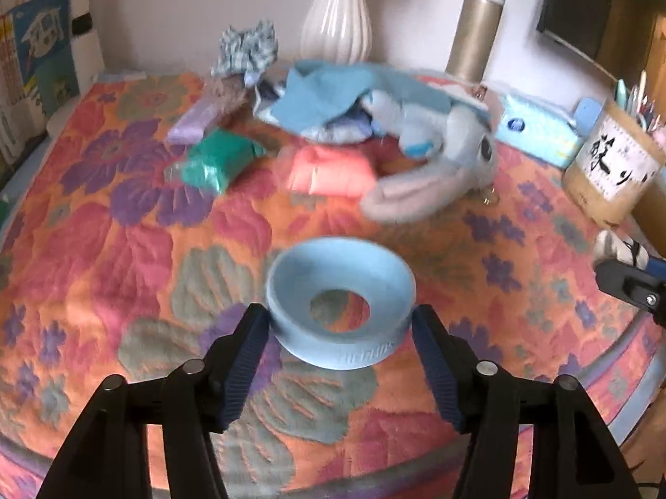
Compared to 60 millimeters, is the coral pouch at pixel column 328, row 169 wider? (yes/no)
No.
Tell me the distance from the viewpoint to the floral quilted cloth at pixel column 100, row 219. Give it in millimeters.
159 millimeters.
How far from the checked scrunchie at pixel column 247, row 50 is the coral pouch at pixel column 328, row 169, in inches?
4.0 inches.
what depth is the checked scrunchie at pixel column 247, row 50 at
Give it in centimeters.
16.4 centimeters.
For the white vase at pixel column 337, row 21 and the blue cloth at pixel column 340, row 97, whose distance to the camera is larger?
The white vase.
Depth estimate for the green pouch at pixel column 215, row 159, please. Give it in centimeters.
17.1 centimeters.
